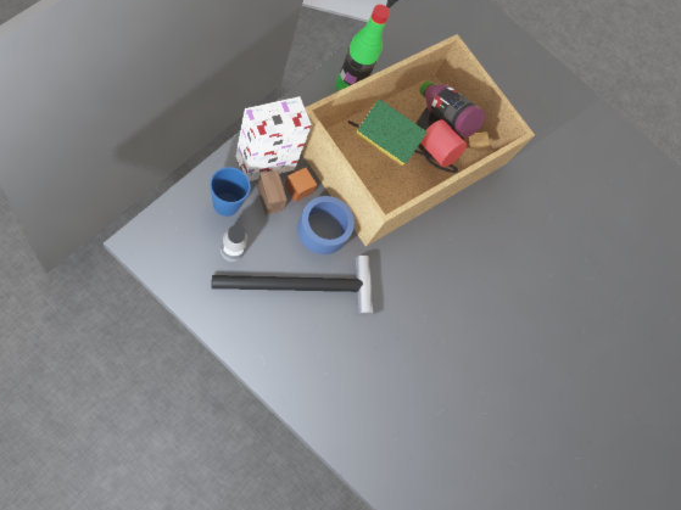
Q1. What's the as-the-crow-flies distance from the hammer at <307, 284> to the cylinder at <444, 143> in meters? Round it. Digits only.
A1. 0.4

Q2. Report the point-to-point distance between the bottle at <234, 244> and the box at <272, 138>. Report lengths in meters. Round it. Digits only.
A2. 0.2

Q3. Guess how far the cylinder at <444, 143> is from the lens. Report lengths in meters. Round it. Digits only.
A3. 1.3

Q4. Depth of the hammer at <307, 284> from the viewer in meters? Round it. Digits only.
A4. 1.2

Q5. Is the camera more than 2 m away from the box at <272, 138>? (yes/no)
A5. no

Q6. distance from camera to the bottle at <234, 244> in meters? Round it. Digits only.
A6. 1.2

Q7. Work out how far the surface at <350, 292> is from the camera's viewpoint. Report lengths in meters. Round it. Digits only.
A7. 1.3

